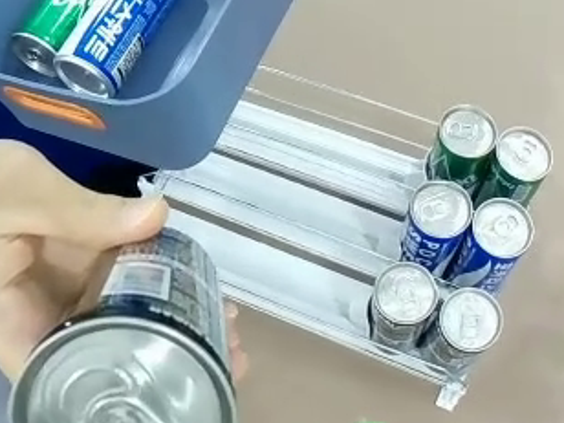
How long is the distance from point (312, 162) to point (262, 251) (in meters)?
0.113

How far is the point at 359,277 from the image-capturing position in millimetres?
654

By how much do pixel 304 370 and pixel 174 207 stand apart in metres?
0.221

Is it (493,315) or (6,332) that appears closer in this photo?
(6,332)

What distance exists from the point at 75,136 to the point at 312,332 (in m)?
0.310

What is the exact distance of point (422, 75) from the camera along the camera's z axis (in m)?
0.750

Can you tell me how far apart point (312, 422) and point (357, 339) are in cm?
8.9

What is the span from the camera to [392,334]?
1.807 ft

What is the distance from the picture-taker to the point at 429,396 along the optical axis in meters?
0.607

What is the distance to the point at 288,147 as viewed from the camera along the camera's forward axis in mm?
716

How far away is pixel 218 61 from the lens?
402 mm

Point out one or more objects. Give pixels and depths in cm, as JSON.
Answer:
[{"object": "black can", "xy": [130, 405], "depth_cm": 18.6}]

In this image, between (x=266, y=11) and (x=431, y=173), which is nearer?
(x=266, y=11)

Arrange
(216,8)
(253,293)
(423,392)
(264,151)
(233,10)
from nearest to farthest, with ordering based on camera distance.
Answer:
(233,10)
(216,8)
(423,392)
(253,293)
(264,151)

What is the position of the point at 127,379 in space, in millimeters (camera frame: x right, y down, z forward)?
(-45, 50, 186)

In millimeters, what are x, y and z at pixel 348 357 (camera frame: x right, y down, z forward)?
(67, 140, 627)

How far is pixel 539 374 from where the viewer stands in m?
0.608

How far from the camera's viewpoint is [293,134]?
72.1 centimetres
